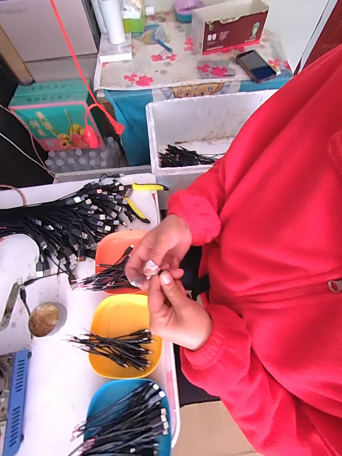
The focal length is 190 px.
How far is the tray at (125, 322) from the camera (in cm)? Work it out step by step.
Edge pixels: (125, 294), (125, 378)
Actual span: about 17.0 cm
Span in pixels = 378 - 294 = 84 px
Depth = focal length * actual span / span in pixels = 190 * 17.0 / 84 = 38.5 cm
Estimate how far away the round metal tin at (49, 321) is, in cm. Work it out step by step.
Edge pixels: (28, 319), (66, 319)
Actual span: about 8.0 cm
Span in pixels = 66 - 28 = 38 px
Depth = focal length * actual span / span in pixels = 190 * 8.0 / 38 = 40.0 cm
